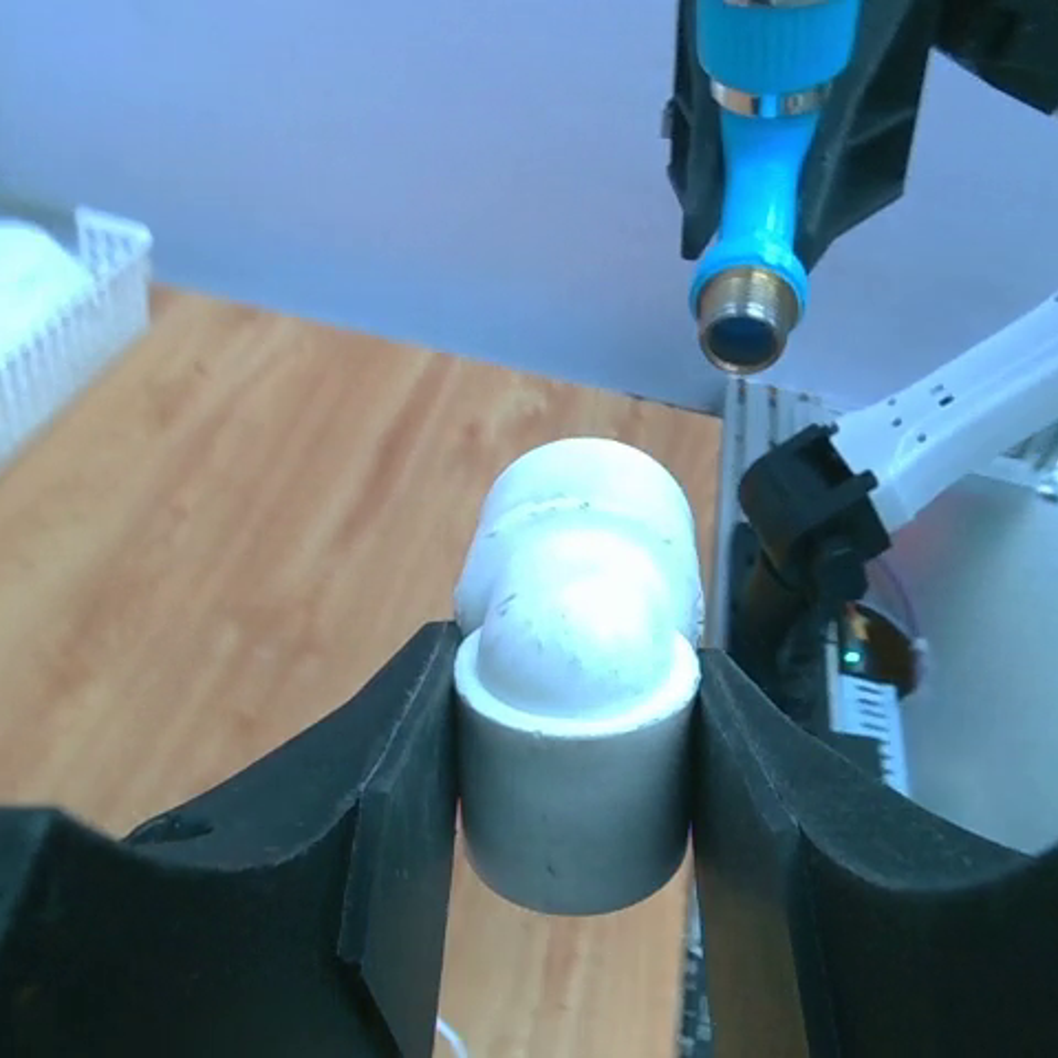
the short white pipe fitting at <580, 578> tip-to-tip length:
69 millimeters
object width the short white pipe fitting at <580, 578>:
31 millimeters
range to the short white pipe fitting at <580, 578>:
123 millimeters
